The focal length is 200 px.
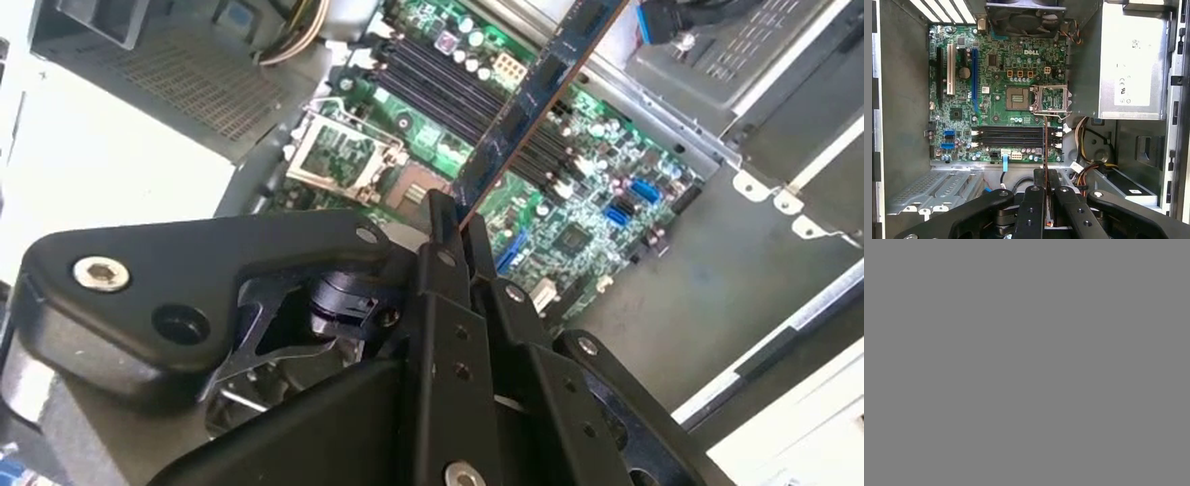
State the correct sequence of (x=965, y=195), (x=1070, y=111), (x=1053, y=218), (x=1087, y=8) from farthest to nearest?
1. (x=1070, y=111)
2. (x=965, y=195)
3. (x=1087, y=8)
4. (x=1053, y=218)

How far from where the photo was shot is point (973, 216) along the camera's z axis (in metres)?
0.090

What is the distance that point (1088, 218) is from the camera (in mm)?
82

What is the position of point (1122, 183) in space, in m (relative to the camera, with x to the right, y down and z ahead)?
(0.128, 0.086, 0.275)

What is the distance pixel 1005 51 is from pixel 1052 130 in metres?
0.166

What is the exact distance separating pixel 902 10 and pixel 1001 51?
0.499 ft

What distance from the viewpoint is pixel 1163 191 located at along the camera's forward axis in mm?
227

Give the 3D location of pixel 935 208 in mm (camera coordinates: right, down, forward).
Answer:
(-111, 100, 224)

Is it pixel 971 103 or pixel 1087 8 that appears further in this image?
pixel 971 103

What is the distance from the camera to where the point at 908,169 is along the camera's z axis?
11.55 inches

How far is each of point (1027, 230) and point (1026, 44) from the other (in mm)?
331

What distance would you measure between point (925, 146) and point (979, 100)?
0.126 meters

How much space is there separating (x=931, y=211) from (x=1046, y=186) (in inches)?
6.39

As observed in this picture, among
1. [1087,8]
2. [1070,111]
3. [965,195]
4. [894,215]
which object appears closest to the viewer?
[894,215]

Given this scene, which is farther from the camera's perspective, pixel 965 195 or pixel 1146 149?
pixel 965 195

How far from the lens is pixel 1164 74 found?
0.225 m

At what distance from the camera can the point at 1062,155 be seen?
0.380m

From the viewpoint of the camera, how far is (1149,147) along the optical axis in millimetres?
234

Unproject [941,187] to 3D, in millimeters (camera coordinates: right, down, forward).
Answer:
(-133, 98, 288)

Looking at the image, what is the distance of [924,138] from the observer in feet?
1.119

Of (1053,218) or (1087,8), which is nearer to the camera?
(1053,218)

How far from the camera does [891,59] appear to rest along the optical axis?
25.3 cm

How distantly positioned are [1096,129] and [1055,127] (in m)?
0.087
